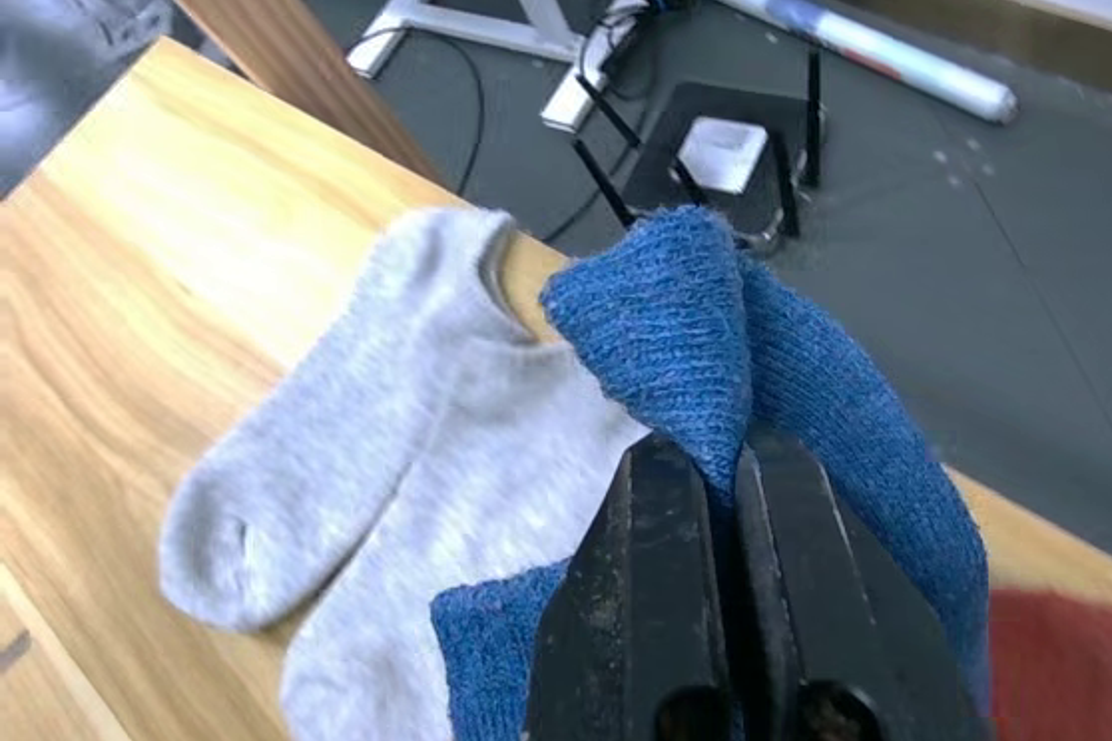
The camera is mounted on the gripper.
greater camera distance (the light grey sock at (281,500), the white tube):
the white tube
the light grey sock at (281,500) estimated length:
7.4 inches
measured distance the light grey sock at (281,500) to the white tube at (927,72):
39.2 inches
